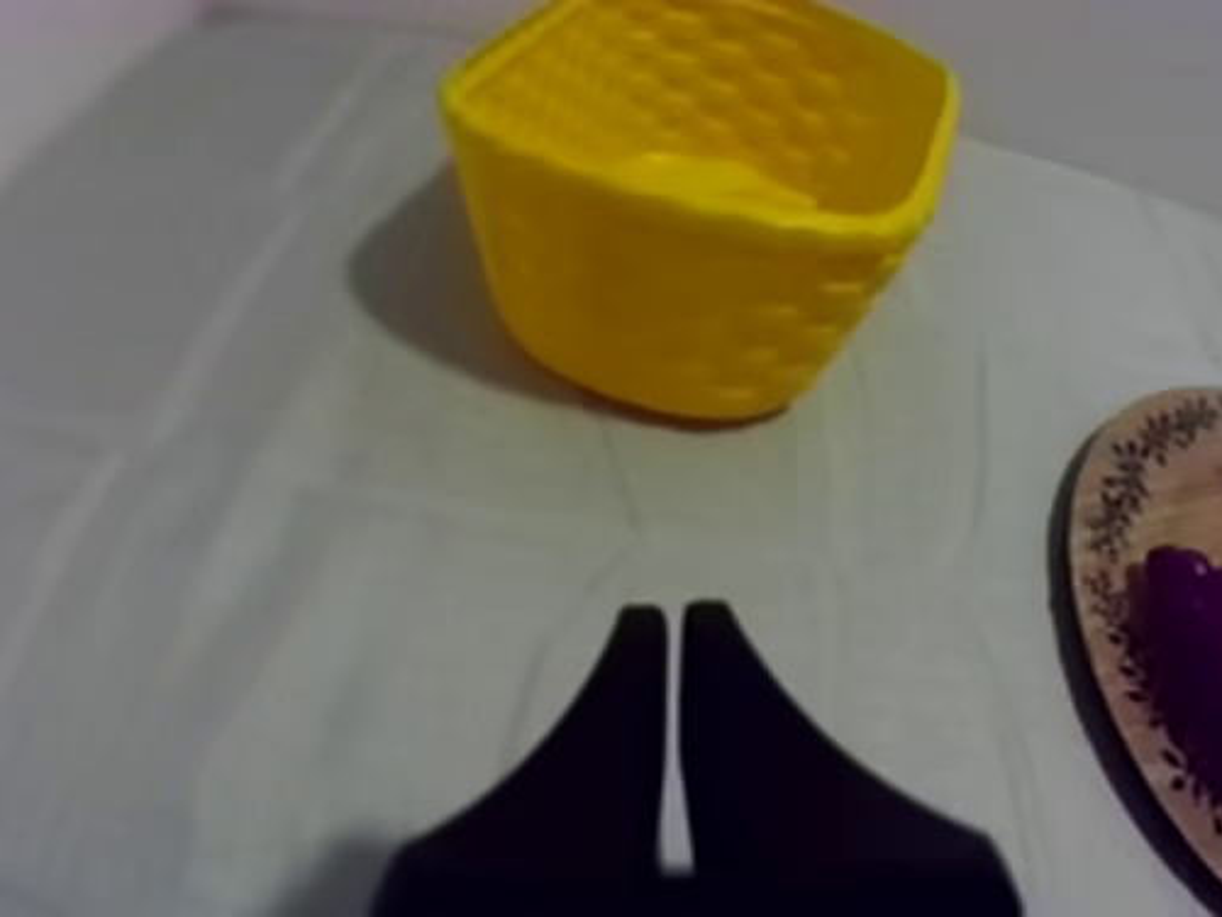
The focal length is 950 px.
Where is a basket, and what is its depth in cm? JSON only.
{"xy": [698, 267], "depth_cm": 31.1}
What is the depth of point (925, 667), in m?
0.326
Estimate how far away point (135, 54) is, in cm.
54.9
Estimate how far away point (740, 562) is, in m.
0.344
